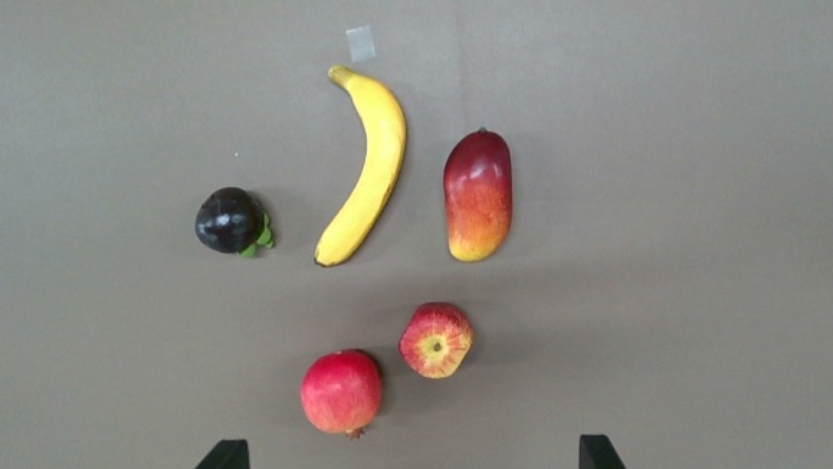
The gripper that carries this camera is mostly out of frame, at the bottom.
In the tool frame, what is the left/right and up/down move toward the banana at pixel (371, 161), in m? Left: 0.066 m, up: 0.102 m
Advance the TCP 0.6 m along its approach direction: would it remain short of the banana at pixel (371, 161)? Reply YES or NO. NO
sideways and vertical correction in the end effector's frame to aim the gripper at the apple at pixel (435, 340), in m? Left: 0.007 m, down: 0.062 m
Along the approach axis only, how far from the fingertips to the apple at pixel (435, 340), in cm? 34.7 cm
